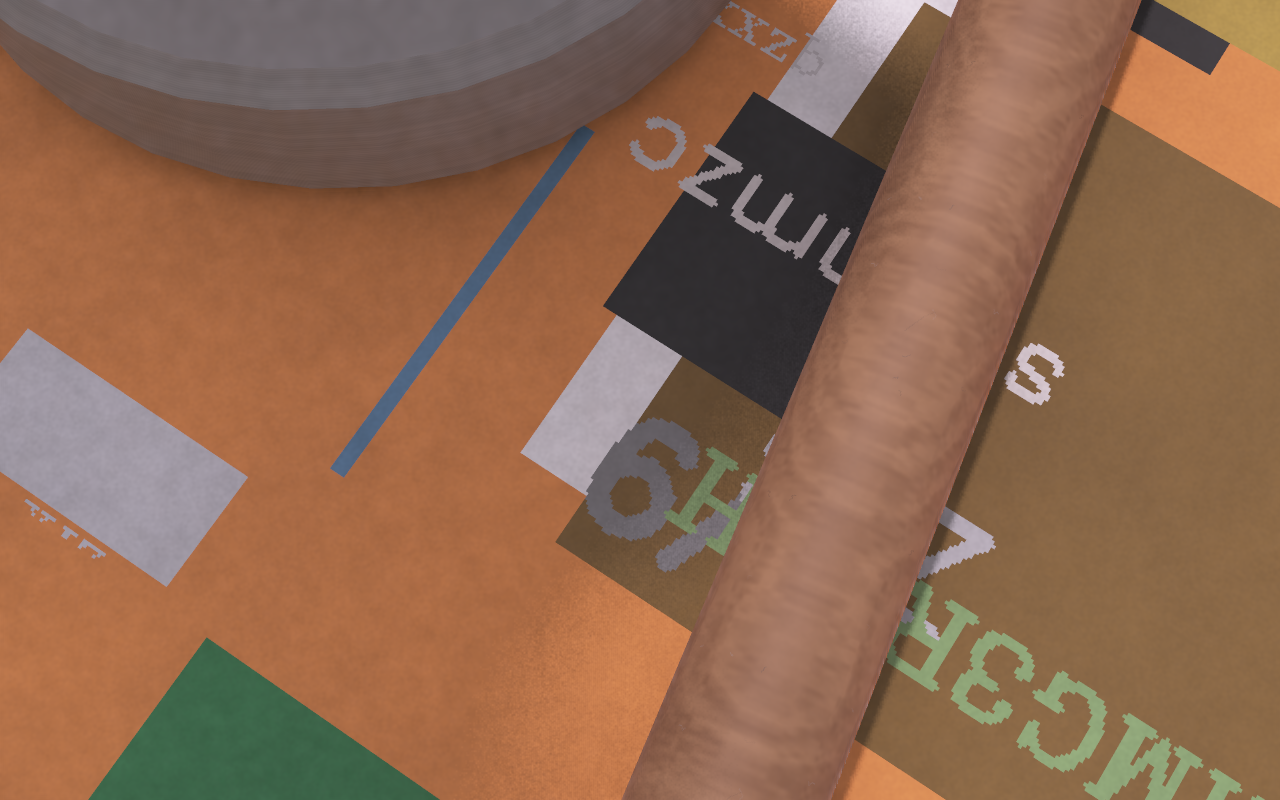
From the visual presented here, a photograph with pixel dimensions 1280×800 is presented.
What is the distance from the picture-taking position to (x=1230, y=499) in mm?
236

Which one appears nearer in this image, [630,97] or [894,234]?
[894,234]

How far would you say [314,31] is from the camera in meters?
0.217

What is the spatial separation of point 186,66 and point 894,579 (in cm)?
11.5

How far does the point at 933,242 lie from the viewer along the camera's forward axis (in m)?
0.220

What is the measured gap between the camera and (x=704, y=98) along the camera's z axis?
25.3 centimetres

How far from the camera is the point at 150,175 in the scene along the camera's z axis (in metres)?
0.250

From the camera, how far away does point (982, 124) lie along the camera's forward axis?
224 mm

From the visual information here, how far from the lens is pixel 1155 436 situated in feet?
0.784

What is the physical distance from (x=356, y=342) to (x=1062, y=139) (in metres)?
0.106

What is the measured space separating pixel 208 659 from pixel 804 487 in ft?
0.288

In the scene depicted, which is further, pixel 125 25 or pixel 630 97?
pixel 630 97

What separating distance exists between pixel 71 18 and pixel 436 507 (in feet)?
0.272

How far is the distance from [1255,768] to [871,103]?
4.40 inches

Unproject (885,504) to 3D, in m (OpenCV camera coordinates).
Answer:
(0.032, 0.013, 0.211)

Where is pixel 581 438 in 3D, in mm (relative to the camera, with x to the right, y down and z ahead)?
(-9, 6, 239)

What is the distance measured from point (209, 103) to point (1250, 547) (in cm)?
15.8

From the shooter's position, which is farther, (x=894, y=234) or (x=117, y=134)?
(x=117, y=134)

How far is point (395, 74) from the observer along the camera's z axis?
0.217 m

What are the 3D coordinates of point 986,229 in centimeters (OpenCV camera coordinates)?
(4.7, -2.3, 22.0)

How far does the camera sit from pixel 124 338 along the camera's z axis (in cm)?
24.3
